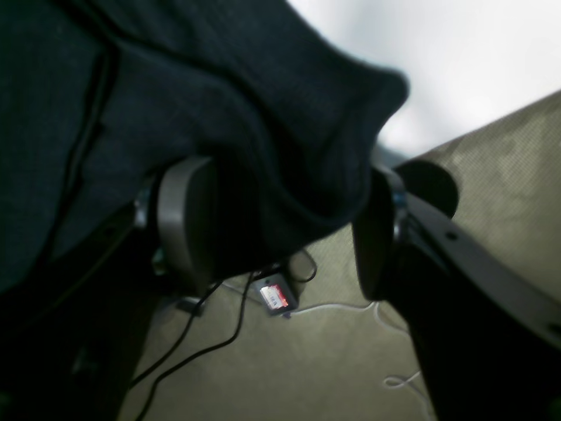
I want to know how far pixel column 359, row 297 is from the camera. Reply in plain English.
Around 94.4 cm.
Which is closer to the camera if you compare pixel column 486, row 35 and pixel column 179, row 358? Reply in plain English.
pixel column 486, row 35
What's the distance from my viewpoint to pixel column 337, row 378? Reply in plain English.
It's 106.4 cm away.
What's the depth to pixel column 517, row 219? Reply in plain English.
Pixel column 517, row 219 sits about 81.0 cm away.
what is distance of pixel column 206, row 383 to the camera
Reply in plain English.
It's roughly 114.1 cm from the lens.
